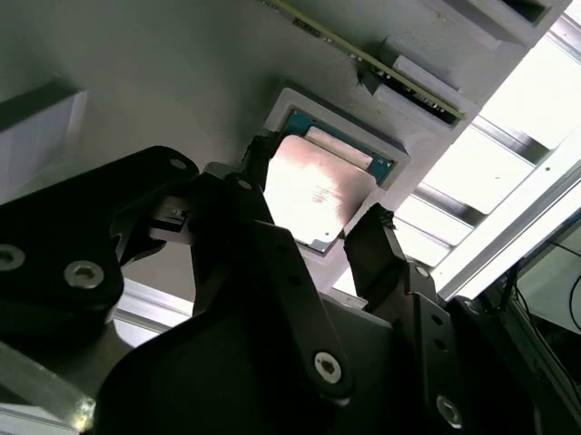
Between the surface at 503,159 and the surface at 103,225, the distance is 16.5 centimetres.
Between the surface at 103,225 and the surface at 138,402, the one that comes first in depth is the surface at 138,402.
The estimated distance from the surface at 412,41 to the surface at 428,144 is 4.3 centimetres.
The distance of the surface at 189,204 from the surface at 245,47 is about 6.7 centimetres.
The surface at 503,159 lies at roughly 16.3 centimetres from the camera.
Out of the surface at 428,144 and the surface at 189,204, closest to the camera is the surface at 189,204.
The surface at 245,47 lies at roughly 13.3 centimetres from the camera.
